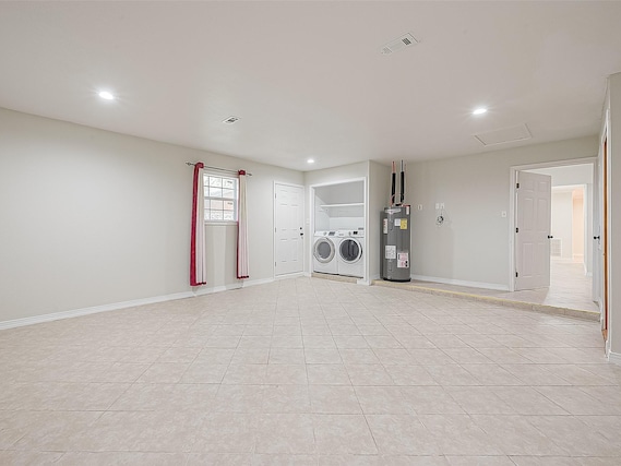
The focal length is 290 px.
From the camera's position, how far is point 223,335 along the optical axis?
296cm

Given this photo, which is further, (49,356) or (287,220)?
(287,220)

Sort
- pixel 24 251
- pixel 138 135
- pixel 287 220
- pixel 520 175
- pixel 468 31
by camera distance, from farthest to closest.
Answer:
1. pixel 287 220
2. pixel 520 175
3. pixel 138 135
4. pixel 24 251
5. pixel 468 31

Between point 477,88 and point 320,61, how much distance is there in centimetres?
158

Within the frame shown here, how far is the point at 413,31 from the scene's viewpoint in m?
1.98

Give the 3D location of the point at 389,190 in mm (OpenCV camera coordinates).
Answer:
(1628, -893, 6211)

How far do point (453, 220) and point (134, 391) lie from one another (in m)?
5.45

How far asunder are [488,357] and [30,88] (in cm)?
483

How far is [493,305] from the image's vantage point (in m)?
4.35

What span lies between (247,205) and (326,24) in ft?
12.9

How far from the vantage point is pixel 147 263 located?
13.6ft

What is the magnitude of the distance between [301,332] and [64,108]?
3.55m

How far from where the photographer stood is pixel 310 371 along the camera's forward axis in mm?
2248

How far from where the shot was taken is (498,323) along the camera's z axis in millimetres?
3516

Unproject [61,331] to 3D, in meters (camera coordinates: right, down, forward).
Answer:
(-2.68, 1.06, 2.98)

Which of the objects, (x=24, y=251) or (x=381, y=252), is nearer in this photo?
(x=24, y=251)

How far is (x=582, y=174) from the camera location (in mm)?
7062

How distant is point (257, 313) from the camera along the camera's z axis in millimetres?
3752

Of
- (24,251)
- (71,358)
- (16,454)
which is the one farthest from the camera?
(24,251)

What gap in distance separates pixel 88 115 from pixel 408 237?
5270mm

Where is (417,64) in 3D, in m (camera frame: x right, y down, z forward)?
(0.85, -1.35, 2.38)

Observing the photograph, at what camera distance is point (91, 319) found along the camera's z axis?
340 centimetres

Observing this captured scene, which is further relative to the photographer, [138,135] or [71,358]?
[138,135]
